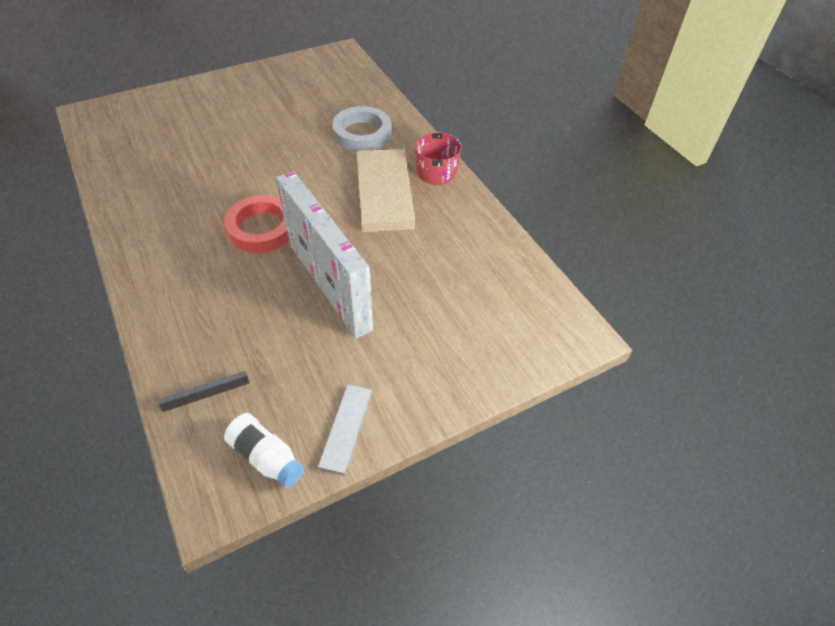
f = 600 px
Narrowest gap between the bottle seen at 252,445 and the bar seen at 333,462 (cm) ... 1.8
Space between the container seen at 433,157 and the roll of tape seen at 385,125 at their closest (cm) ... 8.4
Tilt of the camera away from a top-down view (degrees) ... 38
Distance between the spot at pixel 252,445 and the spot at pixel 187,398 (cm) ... 13.0
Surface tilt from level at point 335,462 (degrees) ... 1
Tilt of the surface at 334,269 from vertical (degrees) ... 0
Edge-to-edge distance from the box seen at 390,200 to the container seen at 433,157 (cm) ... 1.6
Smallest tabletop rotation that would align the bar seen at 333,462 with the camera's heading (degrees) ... 11
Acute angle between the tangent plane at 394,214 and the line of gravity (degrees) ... 88
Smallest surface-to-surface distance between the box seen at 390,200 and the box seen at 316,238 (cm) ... 8.5
